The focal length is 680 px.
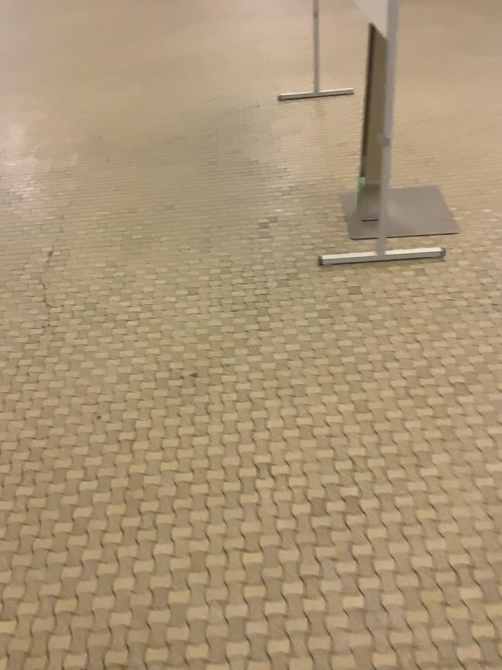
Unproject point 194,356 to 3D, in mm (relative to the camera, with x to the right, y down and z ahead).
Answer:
(-171, 64, 2066)

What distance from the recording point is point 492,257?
2.39 m

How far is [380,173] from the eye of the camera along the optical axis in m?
2.42

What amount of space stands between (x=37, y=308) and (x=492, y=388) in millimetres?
1492

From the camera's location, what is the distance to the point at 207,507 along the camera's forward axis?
1618 millimetres

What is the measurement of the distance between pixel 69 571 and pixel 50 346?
0.85m

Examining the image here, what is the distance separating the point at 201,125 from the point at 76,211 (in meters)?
1.05

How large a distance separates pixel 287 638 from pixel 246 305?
1.14 meters

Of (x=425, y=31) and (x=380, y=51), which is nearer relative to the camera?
(x=380, y=51)

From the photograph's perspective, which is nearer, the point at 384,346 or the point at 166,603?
the point at 166,603

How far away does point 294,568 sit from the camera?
148cm

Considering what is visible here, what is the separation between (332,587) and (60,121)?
3246 mm

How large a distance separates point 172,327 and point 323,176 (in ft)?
3.97

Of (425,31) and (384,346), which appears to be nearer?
(384,346)

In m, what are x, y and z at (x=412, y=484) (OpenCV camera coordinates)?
(0.38, 0.35, 1.63)

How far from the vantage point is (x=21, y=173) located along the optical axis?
3294 mm

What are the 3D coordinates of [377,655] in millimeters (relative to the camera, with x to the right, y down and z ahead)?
(238, 600, 1320)

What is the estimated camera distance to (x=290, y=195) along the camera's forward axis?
2875 mm

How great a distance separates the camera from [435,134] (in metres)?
3.29

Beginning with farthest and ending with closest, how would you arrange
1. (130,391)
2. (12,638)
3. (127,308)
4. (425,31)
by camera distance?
(425,31), (127,308), (130,391), (12,638)

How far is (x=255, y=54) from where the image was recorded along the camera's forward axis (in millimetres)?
4674

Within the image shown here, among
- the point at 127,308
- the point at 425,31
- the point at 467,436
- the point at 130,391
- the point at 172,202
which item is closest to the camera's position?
the point at 467,436

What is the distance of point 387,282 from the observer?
2300 mm
